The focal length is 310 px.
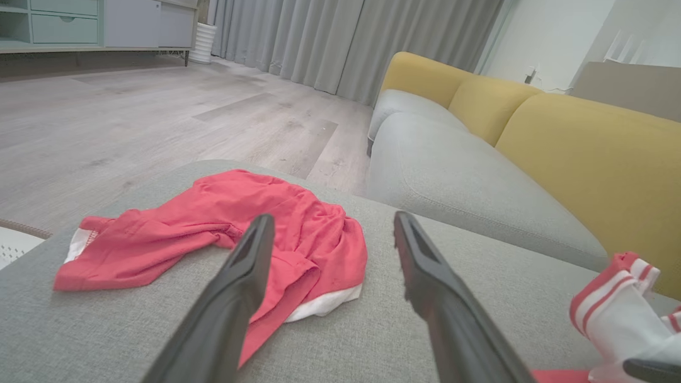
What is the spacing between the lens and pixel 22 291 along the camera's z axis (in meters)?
0.211

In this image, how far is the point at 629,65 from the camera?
136.5 centimetres

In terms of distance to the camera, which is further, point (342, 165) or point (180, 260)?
point (342, 165)

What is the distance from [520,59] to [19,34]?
3.205 meters

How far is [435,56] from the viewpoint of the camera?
11.782 feet

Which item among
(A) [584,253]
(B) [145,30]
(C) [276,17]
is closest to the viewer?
(A) [584,253]

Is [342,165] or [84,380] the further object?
[342,165]

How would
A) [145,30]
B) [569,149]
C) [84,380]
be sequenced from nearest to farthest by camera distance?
[84,380], [569,149], [145,30]

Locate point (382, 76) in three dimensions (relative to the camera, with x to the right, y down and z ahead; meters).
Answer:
(0.503, -1.388, 3.729)

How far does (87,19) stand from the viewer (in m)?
1.667

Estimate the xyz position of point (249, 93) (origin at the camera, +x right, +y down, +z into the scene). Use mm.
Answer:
(-772, -827, 2569)

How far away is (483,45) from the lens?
3.490 metres

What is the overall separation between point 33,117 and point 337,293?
1.577 m

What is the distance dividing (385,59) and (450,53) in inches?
28.82

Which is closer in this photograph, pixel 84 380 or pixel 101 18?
pixel 84 380

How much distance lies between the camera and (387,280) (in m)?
0.321

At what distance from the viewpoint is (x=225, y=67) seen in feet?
10.859

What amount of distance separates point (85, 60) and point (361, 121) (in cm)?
216.4

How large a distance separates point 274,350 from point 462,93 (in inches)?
106.86

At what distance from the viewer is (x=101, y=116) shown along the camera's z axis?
4.394 feet

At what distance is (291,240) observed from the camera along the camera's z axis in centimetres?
30.0

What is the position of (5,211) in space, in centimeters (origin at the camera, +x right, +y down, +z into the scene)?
(-84.3, 5.0, 70.8)

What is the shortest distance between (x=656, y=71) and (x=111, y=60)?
321.4 centimetres
